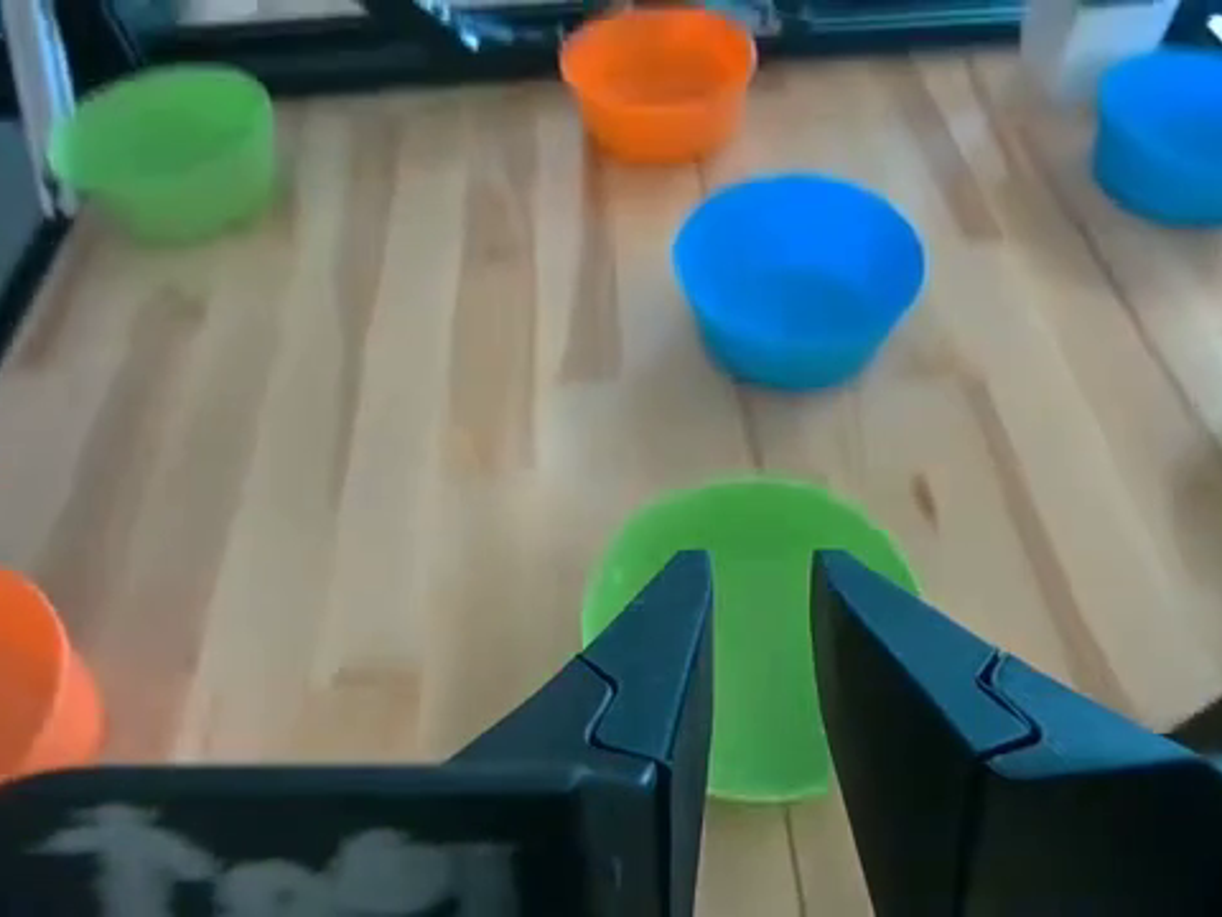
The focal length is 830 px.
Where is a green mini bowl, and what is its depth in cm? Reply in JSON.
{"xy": [164, 141], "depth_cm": 50.3}
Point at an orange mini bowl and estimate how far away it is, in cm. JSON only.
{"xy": [658, 64], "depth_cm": 54.3}
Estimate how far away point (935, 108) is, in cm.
54.7
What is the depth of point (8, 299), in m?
0.451
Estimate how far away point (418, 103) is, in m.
0.560
